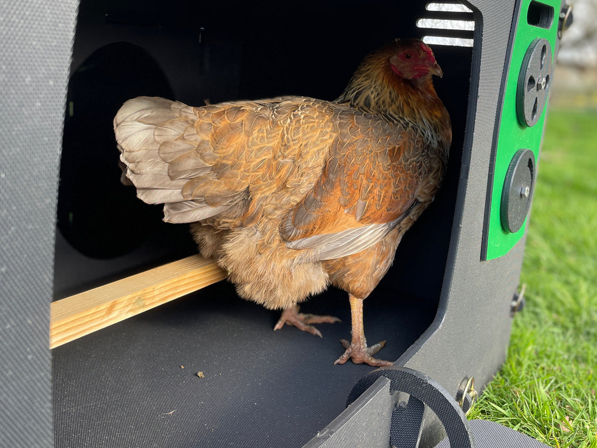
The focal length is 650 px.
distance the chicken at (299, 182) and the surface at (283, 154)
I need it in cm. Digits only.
3.5
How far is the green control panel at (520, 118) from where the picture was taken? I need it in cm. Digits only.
72.0
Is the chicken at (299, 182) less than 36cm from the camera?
No.
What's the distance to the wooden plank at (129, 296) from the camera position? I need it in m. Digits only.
0.628
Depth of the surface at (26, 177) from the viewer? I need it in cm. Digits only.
40.3
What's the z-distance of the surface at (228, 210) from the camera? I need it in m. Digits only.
0.709
